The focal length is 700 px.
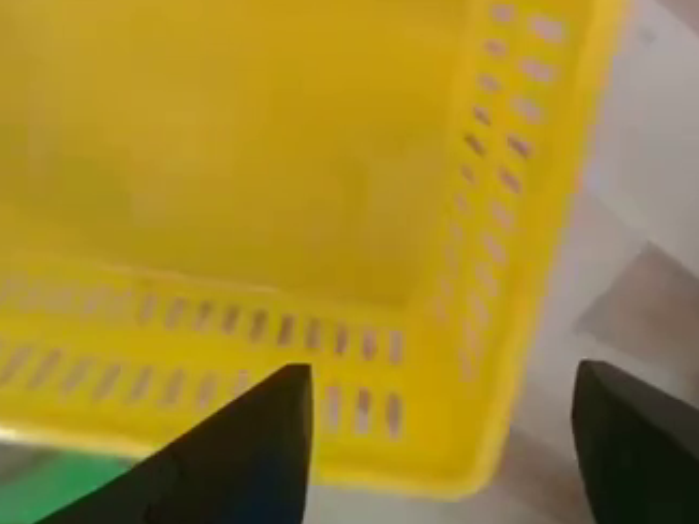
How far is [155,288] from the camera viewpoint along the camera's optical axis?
0.194 meters

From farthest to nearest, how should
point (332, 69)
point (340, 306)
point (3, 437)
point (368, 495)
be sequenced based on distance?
point (368, 495) > point (340, 306) > point (332, 69) > point (3, 437)

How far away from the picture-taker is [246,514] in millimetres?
72

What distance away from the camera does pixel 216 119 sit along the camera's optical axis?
0.580 feet

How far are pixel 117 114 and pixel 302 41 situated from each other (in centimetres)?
5.0

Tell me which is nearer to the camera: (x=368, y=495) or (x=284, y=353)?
(x=284, y=353)

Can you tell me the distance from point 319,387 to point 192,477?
4.03 inches

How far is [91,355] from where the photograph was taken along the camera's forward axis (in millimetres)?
169

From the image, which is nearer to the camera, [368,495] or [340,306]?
[340,306]

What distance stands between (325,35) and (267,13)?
0.047 feet

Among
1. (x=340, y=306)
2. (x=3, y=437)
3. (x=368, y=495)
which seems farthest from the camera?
(x=368, y=495)

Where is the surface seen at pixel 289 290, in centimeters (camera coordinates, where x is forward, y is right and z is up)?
(19.5, -1.6, -0.8)

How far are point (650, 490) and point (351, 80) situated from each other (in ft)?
0.396

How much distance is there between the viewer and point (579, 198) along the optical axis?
180 millimetres

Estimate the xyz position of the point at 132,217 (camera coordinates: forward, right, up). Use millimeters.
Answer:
(188, -57, 12)

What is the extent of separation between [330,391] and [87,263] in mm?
78

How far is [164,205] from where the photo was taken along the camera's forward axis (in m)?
0.187

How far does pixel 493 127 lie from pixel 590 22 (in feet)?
0.150

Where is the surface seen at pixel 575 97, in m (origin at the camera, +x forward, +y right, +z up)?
(0.113, 0.037, 0.027)

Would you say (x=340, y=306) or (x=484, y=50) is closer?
(x=484, y=50)

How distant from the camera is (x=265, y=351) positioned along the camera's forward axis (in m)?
0.181

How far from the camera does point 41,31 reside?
170mm

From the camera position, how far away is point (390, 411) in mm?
168
